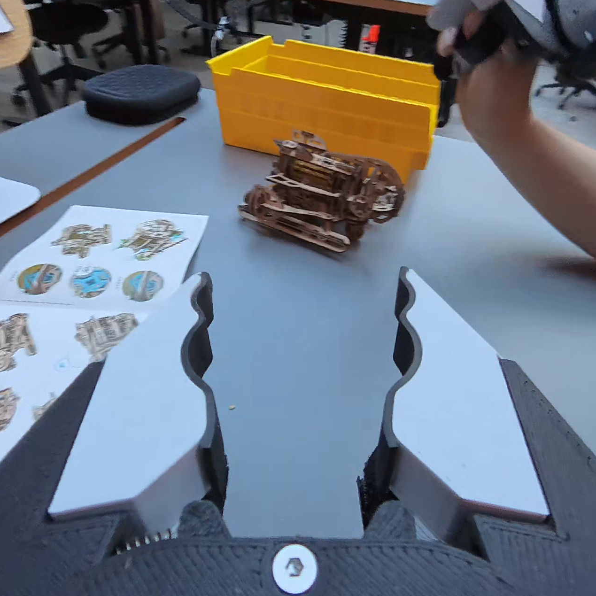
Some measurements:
What's the length of the vector from the spot at pixel (133, 214) to the spot at pixel (135, 272)?
a. 39 cm
b. 21 cm
c. 11 cm
c.

Please determine how far apart the spot at pixel (185, 343) and the spot at pixel (256, 350) are.
a. 19 cm
b. 31 cm
c. 12 cm
a.

Please determine how far apart the spot at pixel (244, 527) and the spot at pixel (27, 412) are.
a. 28 cm
b. 15 cm
b.

which is deeper the spot at pixel (397, 557) or the spot at pixel (135, 272)
a. the spot at pixel (397, 557)
b. the spot at pixel (135, 272)
b.

How far does the camera sit from the spot at pixel (133, 214)?
a. 40 cm
b. 106 cm
c. 25 cm
d. 66 cm
a.

If I'm looking through this camera, how far away is the spot at pixel (185, 343)?
a. 17 cm
b. 10 cm
c. 53 cm
d. 30 cm
b.

Estimate how far from the lens the spot at pixel (27, 412) is.
a. 110 cm
b. 50 cm
c. 23 cm
c.

